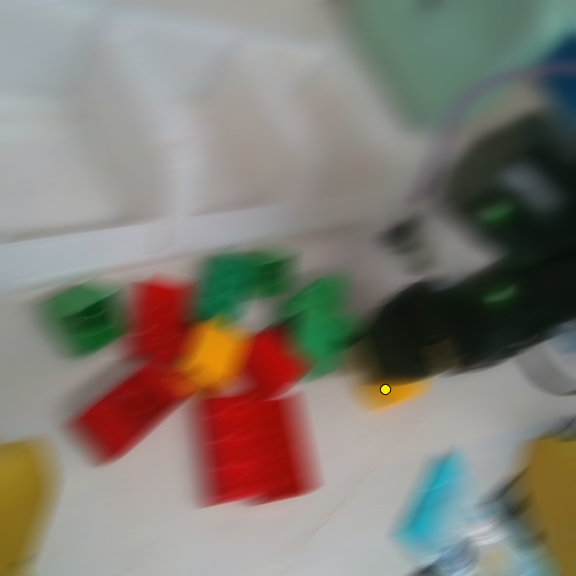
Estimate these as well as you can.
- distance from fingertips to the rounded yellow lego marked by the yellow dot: 11.8 inches
